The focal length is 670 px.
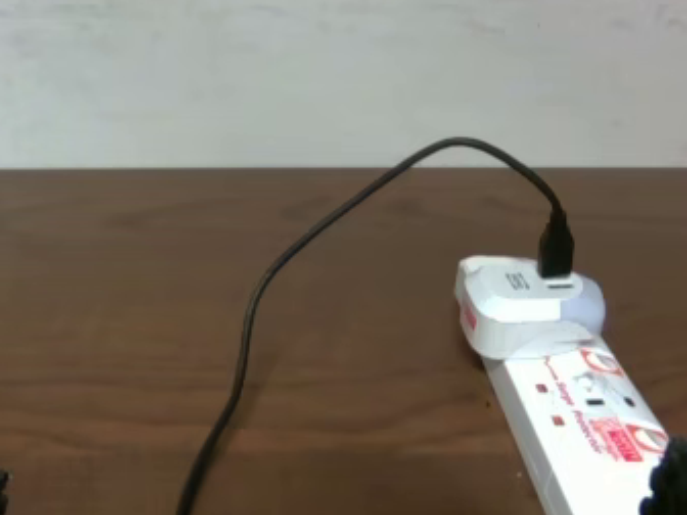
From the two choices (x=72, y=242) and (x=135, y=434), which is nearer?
(x=135, y=434)

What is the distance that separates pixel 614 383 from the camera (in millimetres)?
335

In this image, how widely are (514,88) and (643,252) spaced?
7.44 inches

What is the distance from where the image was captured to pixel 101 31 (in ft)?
1.79

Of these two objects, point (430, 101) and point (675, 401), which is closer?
point (675, 401)

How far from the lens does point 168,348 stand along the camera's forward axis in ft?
1.26

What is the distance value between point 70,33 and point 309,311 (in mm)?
327

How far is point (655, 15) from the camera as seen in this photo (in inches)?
22.92

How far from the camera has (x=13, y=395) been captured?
1.126 feet

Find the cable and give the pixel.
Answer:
(246,356)

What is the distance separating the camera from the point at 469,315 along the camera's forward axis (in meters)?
0.37

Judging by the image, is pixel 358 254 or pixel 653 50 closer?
pixel 358 254

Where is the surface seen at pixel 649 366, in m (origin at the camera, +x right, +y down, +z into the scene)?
(0.175, 0.063, 0.389)

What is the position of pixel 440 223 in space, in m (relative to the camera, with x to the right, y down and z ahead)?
(0.076, -0.026, 0.532)

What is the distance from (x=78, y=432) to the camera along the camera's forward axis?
32.2 cm

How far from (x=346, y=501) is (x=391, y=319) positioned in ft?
0.47

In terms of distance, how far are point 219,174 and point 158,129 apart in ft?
0.22

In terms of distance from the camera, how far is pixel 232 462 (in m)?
0.31
